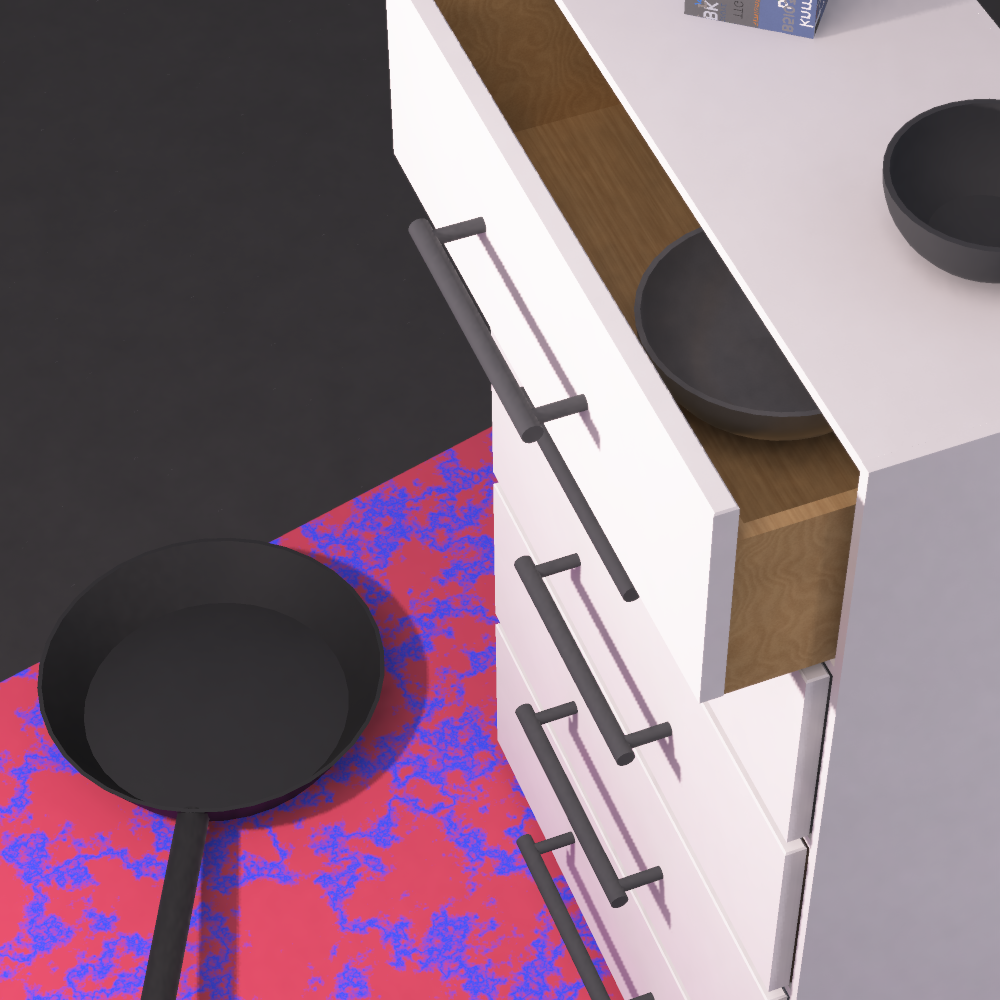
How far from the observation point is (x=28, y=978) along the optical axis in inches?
70.59

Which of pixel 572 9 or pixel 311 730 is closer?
pixel 572 9

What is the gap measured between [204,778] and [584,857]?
292 mm

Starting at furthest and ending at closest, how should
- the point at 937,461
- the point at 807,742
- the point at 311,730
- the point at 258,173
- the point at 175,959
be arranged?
1. the point at 258,173
2. the point at 311,730
3. the point at 175,959
4. the point at 807,742
5. the point at 937,461

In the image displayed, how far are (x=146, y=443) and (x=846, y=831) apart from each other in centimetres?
174.1

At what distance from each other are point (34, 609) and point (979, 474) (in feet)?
5.900

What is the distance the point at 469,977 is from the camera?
1791 mm

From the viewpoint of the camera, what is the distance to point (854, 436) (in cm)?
115.0

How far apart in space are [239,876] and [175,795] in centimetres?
7.9

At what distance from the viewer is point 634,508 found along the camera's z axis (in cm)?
123.8

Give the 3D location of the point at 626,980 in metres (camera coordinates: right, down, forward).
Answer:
(0.080, 0.305, 1.748)

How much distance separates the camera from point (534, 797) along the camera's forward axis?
1.848m

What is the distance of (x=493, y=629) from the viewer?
1982 millimetres

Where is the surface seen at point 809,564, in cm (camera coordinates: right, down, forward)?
(13.4, 2.8, 118.8)

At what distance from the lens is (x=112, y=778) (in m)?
1.893

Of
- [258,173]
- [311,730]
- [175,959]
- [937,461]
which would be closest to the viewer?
[937,461]

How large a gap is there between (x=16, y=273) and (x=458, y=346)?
52.2 cm

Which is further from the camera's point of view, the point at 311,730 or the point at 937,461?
the point at 311,730

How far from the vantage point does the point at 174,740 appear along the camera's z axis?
191.4 cm

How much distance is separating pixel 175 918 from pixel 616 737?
40.8 centimetres

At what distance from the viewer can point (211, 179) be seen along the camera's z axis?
325.7 cm

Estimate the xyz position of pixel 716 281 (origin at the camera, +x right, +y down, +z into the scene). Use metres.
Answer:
(0.108, -0.109, 1.376)

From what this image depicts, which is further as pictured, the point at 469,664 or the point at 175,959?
the point at 469,664
